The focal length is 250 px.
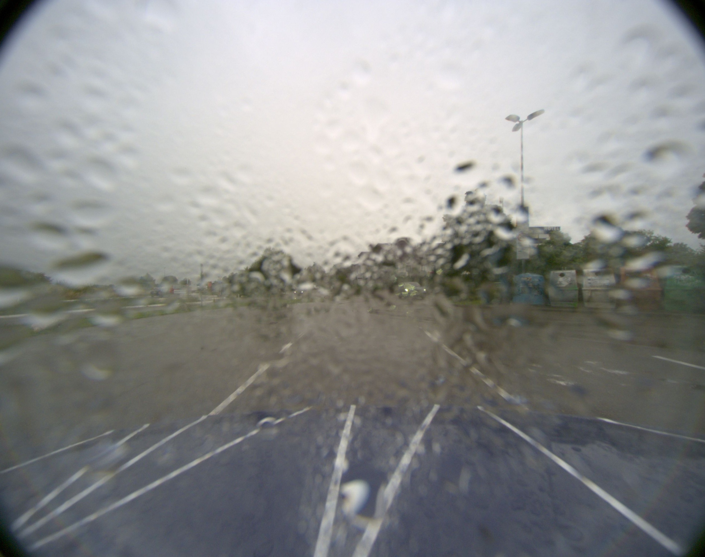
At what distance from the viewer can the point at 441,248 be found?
65.4 meters

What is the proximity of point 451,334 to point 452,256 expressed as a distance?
10490mm

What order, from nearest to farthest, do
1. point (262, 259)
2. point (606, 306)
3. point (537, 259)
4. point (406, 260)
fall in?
point (606, 306) → point (537, 259) → point (262, 259) → point (406, 260)

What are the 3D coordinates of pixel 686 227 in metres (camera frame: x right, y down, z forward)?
(16.16, -2.61, 12.04)

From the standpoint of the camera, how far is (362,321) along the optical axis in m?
10.1

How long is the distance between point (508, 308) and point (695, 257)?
614 centimetres

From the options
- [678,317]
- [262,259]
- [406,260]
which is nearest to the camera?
[678,317]

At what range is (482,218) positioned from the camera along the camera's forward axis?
16128mm

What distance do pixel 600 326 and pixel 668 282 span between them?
252 cm

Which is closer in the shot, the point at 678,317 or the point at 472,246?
the point at 678,317

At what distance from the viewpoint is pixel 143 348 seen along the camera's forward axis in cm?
657

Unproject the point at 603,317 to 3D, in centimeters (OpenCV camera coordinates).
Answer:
(950, 137, 942)

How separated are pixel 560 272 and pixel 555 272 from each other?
0.21 metres

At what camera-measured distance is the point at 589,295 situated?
34.2ft

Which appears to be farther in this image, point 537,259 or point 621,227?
point 621,227

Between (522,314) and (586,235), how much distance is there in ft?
159

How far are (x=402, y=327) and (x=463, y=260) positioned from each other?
32.5 ft

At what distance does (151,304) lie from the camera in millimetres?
27664

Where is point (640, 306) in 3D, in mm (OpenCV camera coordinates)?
(11143, 995, 9625)

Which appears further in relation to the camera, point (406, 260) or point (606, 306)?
point (406, 260)

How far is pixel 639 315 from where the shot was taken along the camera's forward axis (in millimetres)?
9122

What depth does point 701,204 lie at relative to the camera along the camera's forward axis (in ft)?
36.4

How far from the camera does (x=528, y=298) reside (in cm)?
1203
